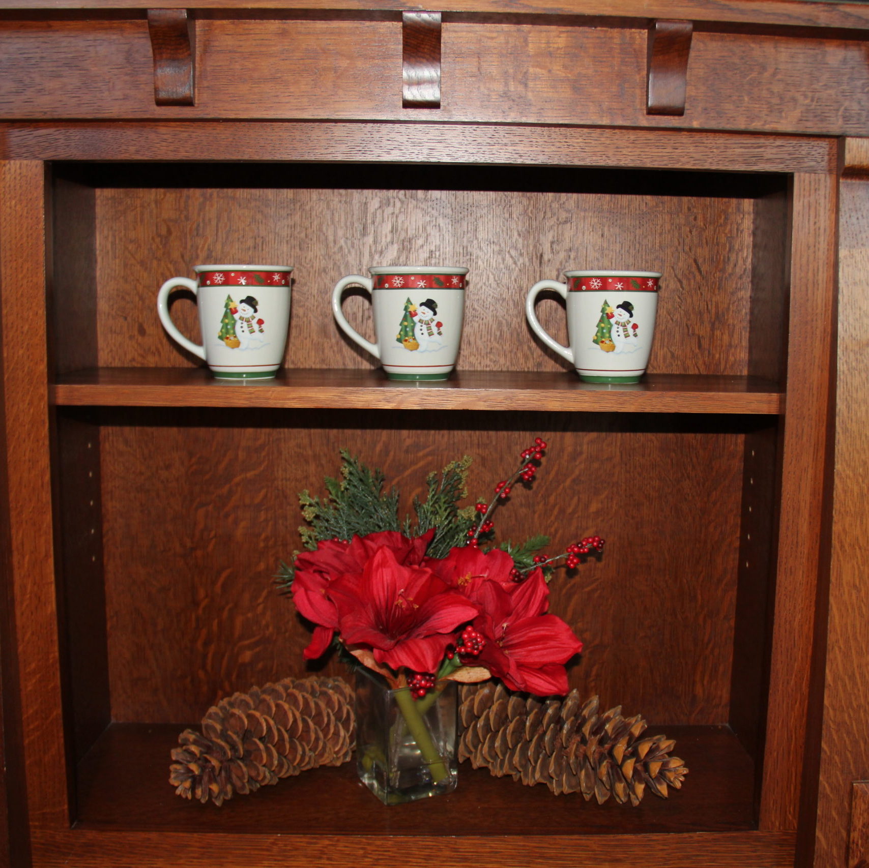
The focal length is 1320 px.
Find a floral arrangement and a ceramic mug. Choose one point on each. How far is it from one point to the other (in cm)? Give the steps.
Floral arrangement: at (433, 583), depth ≈ 121.3 cm
Ceramic mug: at (410, 318), depth ≈ 124.0 cm
Offset in the image plane ≈ 24.7 cm
Depth offset = 124.0 - 121.3 = 2.7 cm
Total distance = √(offset in the image plane² + depth offset²) = √(24.7² + 2.7²) = 24.8 cm
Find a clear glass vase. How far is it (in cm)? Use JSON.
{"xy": [404, 739], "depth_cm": 129.3}
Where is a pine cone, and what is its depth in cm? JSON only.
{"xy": [565, 744], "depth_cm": 131.3}
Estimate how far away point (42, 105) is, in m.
1.15
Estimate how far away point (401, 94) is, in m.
1.15
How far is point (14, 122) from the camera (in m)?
1.16
